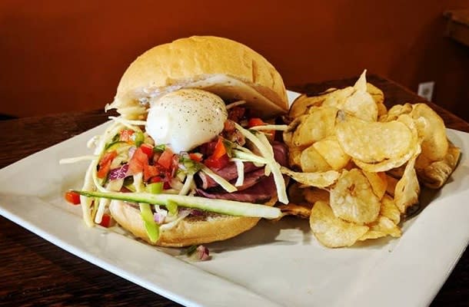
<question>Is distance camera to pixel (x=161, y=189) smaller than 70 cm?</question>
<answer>yep</answer>
